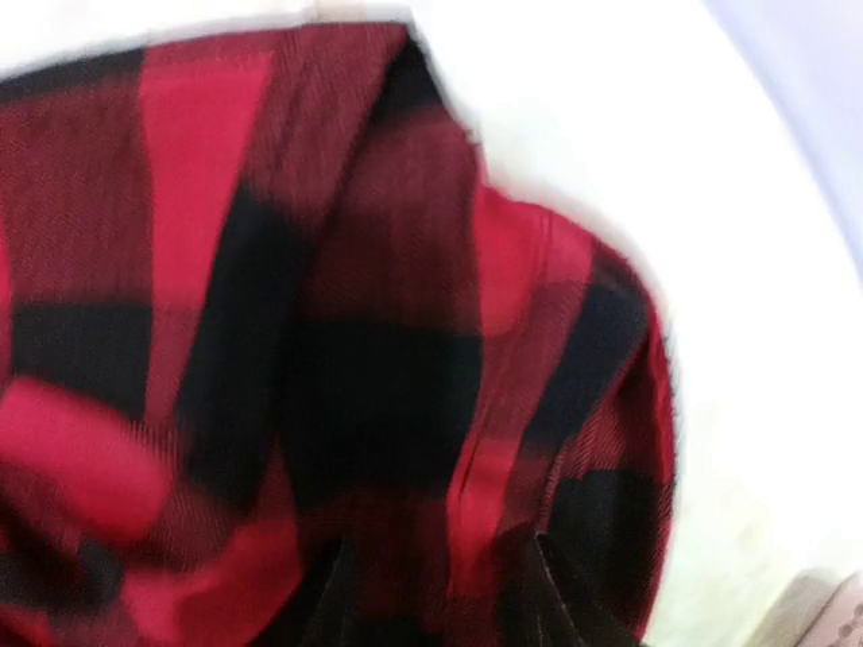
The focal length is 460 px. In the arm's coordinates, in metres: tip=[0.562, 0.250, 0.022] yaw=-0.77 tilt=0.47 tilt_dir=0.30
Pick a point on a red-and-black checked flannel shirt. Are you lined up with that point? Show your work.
Red-and-black checked flannel shirt: at (291, 343)
Where the gripper would land: (434, 549)
Offset right in the image ≈ -0.029 m
Offset up in the image ≈ 0.049 m
Image right, in the arm's axes = (cos(yaw), sin(yaw)) = (cos(-0.77), sin(-0.77)) = (0.718, -0.696)
Image up, in the arm's axes = (-sin(yaw), cos(yaw)) = (0.696, 0.718)
Move = offset right · image right + offset up · image up = -0.029 · (0.718, -0.696) + 0.049 · (0.696, 0.718) = (0.013, 0.055) m
New position = tip + move = (0.562, 0.250) + (0.013, 0.055) = (0.575, 0.305) m
Length of the move = √(0.013² + 0.055²) = 0.057 m
Lined up (within 0.02 m)? 0.057 ≥ 0.02, so no
